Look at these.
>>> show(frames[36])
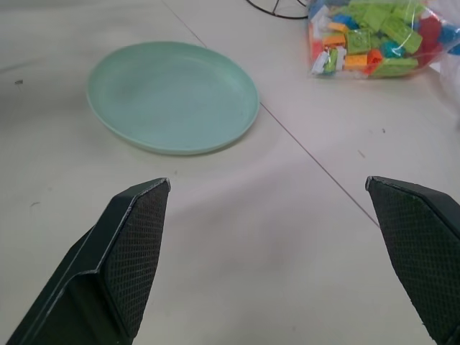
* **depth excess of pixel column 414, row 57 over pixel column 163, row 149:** 117 millimeters.
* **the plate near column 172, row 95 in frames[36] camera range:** 347 millimeters.
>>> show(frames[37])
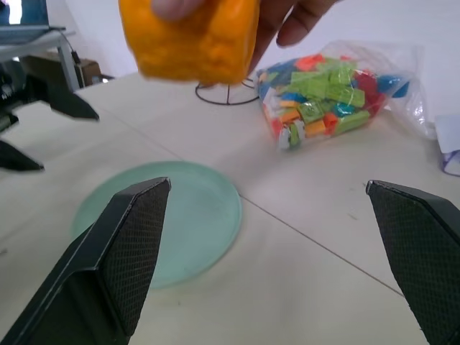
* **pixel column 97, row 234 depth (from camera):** 64 millimeters.
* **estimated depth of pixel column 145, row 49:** 123 millimeters.
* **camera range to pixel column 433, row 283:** 69 millimeters.
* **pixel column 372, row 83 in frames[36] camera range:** 452 millimeters.
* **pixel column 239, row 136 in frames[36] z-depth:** 319 millimeters.
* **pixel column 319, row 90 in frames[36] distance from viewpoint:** 414 millimeters.
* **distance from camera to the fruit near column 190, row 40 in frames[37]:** 119 millimeters.
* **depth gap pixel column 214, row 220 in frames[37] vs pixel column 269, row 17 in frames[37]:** 162 millimeters.
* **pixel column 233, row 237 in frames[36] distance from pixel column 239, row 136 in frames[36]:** 119 millimeters.
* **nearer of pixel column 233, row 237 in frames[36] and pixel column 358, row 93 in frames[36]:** Pixel column 233, row 237 in frames[36].
